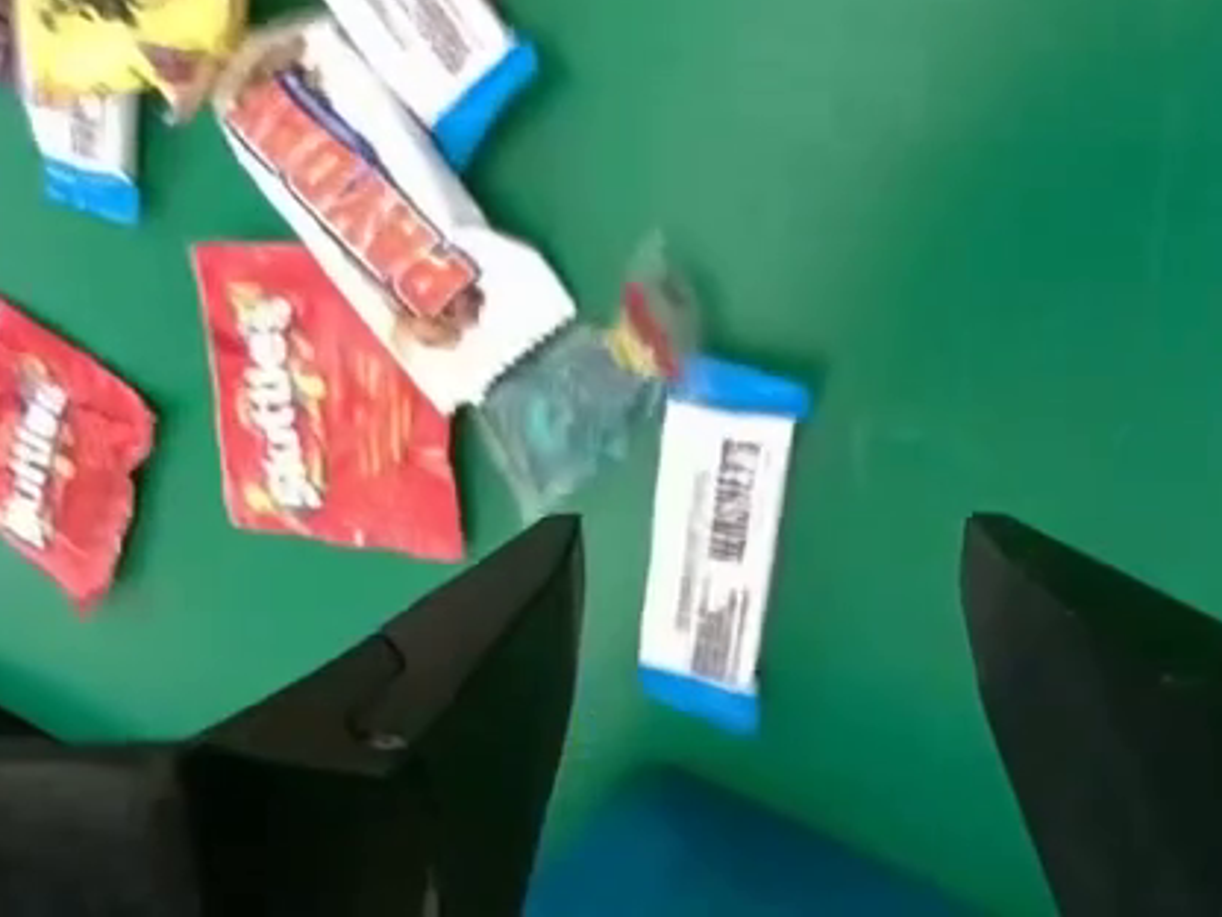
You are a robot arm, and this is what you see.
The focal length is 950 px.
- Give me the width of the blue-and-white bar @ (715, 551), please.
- 0.032m
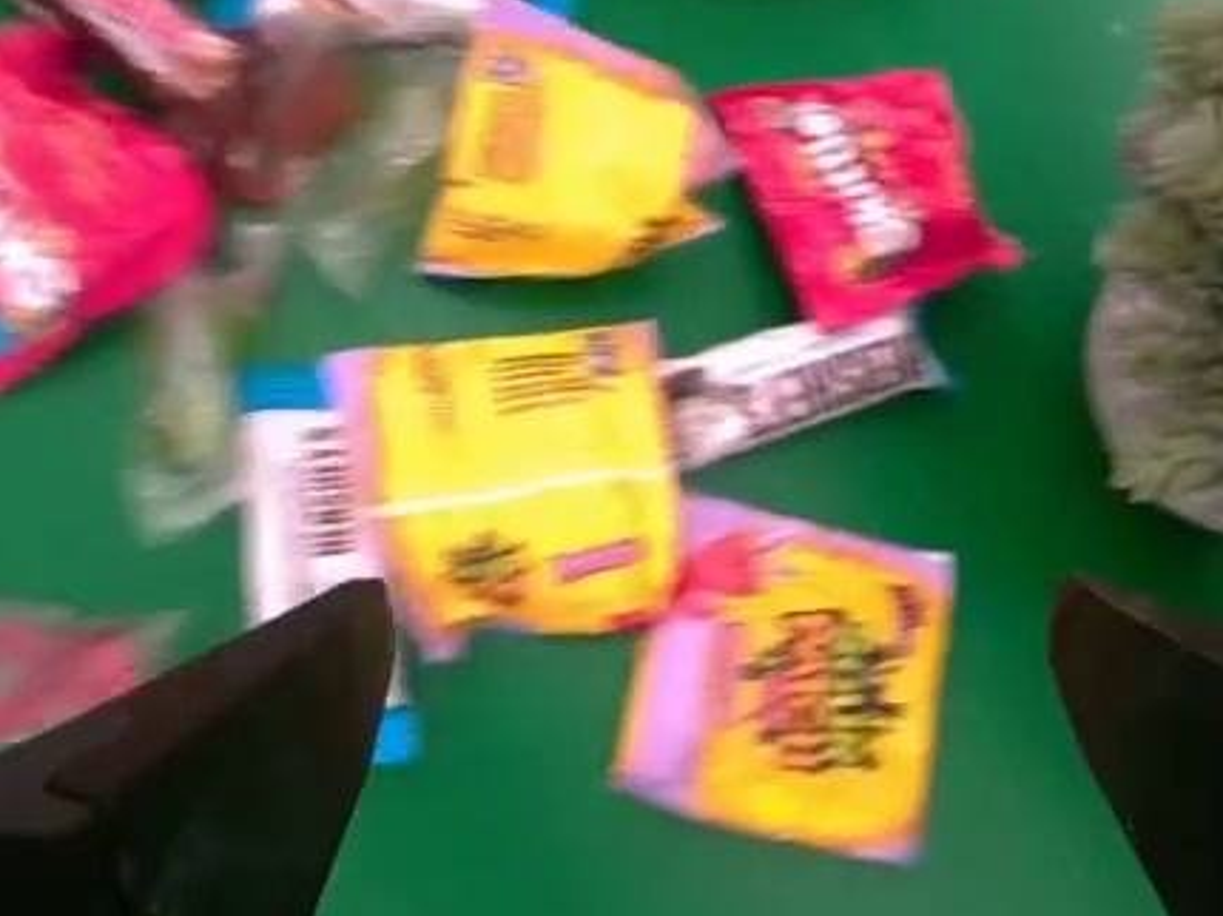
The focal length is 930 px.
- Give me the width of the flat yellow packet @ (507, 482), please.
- 0.075m
